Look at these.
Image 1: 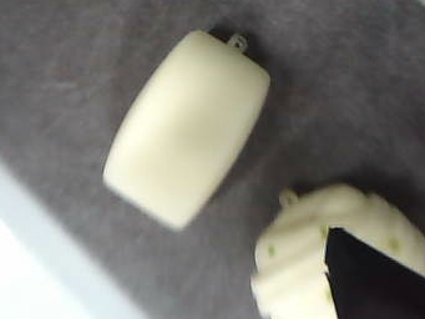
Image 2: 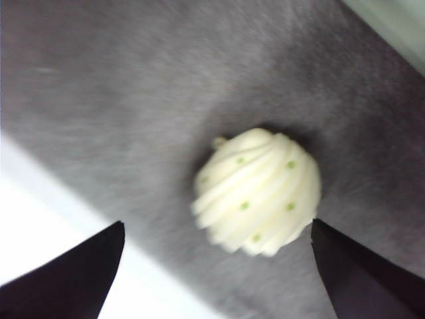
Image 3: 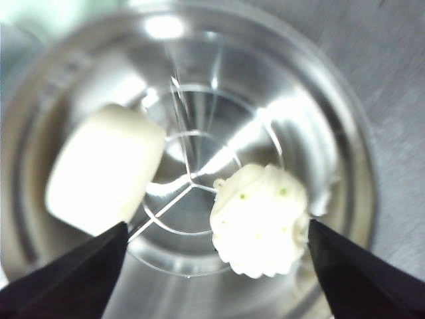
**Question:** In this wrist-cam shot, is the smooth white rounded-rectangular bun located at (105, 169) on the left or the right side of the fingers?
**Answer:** left

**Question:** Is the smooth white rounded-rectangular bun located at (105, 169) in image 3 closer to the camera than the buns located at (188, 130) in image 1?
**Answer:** yes

